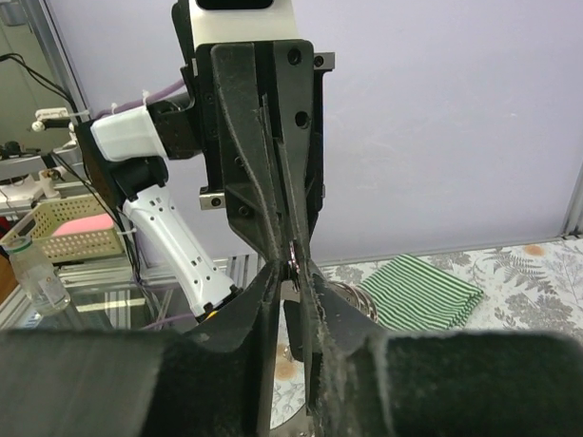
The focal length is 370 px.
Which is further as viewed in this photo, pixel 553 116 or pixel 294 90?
pixel 553 116

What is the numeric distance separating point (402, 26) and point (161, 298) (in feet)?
2.348

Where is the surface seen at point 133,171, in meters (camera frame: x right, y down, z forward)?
(-0.219, -0.065, 0.516)

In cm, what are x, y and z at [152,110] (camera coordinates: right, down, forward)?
(-13.0, -10.1, 34.8)

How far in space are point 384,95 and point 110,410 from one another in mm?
743

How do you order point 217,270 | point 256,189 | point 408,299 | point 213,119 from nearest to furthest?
point 256,189 → point 213,119 → point 217,270 → point 408,299

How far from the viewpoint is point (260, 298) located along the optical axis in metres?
0.101

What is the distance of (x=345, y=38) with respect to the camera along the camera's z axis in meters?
0.650

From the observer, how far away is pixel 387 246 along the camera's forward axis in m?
0.886

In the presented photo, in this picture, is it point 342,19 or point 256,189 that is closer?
point 256,189

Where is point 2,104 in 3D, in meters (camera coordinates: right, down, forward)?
(-1.692, -0.665, 2.160)

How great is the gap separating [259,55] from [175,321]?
64.5cm

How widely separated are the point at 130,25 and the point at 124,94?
121mm

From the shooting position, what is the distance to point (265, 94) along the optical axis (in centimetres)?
19.1

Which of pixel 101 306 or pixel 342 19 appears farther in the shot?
pixel 101 306

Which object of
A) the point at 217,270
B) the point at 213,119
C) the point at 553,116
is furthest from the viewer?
the point at 553,116

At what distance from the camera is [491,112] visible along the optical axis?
727 mm

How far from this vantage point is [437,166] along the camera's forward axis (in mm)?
783

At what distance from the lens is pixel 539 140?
0.761 meters

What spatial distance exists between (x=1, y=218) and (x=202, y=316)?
153.5 centimetres

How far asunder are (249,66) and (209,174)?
72 millimetres

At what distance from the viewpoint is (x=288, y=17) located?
196mm

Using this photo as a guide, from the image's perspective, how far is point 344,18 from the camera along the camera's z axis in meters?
0.634
